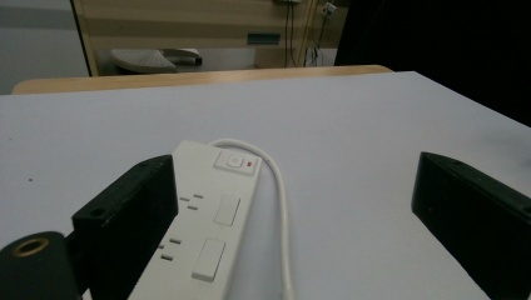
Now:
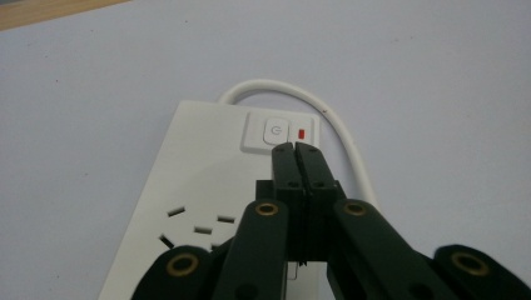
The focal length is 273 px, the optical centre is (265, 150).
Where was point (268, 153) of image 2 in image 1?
[228, 170]
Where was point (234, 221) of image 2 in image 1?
[203, 198]
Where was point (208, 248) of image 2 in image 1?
[186, 206]
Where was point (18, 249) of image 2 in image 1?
[65, 206]
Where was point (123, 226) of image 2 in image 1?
hidden
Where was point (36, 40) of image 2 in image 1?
[93, 99]
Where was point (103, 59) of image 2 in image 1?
[134, 115]
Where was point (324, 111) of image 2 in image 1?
[268, 160]
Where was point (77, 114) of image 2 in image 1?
[113, 142]
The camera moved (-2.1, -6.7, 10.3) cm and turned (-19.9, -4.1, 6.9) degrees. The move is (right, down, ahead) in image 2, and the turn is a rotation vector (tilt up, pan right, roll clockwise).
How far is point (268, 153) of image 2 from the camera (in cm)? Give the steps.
Match in image 1: (228, 170)
Lens distortion: small
Corrected for the turn = (228, 170) rotated by (19.9, 4.1, -6.9) degrees = (244, 77)
Shift in y = 77 − 153 = -76 px
Pixels from centre = 77 − 150 = -73 px
Depth = (focal length × move down − pixels from centre × move ahead) / shift = (273 × (-6.7) − (-73) × 10.3) / (-76) = (-1829.1 − (-751.9)) / (-76) = -1077.2 / (-76) = 14.2 cm
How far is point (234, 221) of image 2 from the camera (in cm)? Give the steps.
Match in image 1: (203, 198)
Lens distortion: small
Corrected for the turn = (203, 198) rotated by (19.9, 4.1, -6.9) degrees = (224, 108)
Shift in y = 108 − 221 = -113 px
Pixels from centre = 108 − 150 = -42 px
Depth = (focal length × move down − pixels from centre × move ahead) / shift = (273 × (-6.7) − (-42) × 10.3) / (-113) = (-1829.1 − (-432.6)) / (-113) = -1396.5 / (-113) = 12.4 cm
